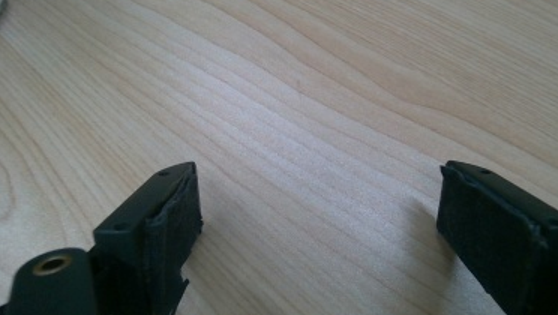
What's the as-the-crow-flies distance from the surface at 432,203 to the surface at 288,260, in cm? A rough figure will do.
about 5 cm
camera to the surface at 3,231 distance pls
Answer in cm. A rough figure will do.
about 11 cm
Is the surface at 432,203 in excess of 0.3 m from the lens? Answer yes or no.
no
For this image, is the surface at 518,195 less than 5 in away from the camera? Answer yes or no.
yes
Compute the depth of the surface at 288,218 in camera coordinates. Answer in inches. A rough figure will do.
about 4 in
